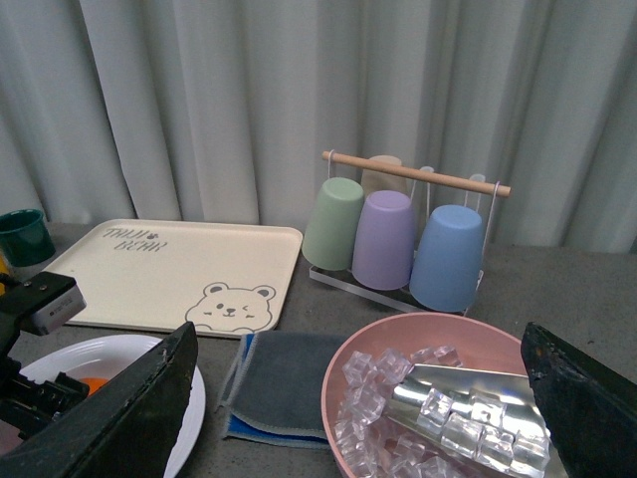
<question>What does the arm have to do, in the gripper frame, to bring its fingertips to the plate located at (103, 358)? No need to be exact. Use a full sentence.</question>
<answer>In the tool frame, the offset from the fingertips to the plate located at (103, 358) is 0.25 m to the left, 0.26 m down and 0.24 m forward.</answer>
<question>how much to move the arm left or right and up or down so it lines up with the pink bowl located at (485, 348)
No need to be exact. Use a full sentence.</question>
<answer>Before approaching the pink bowl, the arm must first move 0.15 m to the right and 0.20 m down.</answer>
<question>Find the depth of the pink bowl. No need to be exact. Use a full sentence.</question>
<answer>The distance between the lens and the pink bowl is 0.37 m.</answer>
